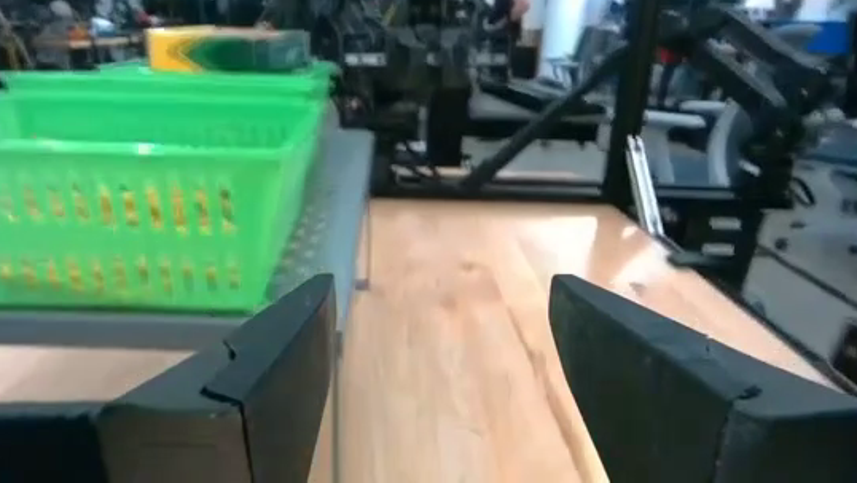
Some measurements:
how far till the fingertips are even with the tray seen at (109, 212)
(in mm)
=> 44 mm from the fingertips.
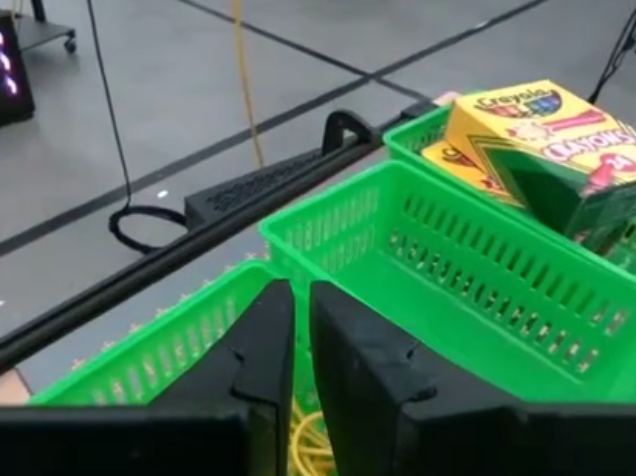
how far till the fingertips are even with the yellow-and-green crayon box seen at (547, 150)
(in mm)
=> 149 mm from the fingertips.
